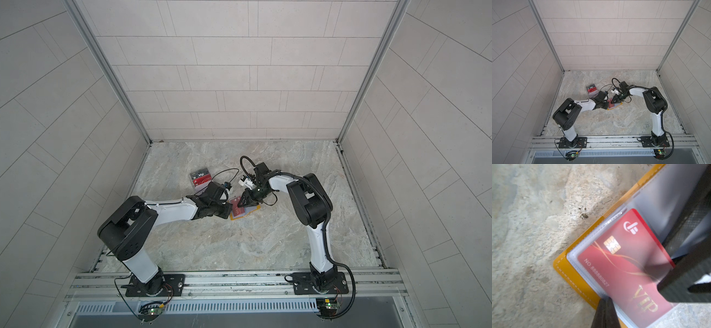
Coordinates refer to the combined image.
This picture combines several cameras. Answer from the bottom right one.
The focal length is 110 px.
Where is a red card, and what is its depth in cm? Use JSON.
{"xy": [623, 263], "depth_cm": 8.1}
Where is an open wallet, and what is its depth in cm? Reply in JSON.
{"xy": [575, 282], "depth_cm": 9.0}
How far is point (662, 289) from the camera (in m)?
0.068
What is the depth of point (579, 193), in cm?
10.0
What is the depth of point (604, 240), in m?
0.078
